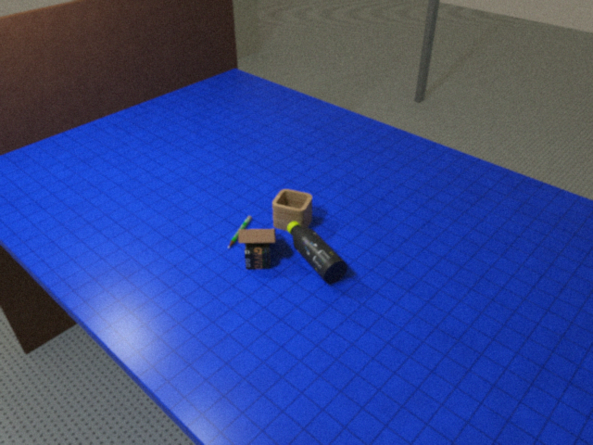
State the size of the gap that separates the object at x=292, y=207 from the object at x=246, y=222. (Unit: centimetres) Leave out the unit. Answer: 5.3
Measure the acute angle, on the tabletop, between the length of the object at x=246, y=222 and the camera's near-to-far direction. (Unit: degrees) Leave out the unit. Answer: 20
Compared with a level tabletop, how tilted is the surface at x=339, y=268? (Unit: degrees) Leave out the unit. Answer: 90
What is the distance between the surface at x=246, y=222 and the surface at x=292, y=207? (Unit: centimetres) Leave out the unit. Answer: 11.4
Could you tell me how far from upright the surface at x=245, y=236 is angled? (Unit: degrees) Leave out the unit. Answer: 38
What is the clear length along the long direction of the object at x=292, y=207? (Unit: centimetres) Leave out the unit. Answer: 6.2
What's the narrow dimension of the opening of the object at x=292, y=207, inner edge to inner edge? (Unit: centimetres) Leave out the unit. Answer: 5.5
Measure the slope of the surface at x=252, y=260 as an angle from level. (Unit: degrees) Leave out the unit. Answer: 90
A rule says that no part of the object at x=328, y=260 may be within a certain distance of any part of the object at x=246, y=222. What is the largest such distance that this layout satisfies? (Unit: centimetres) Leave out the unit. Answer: 10.5
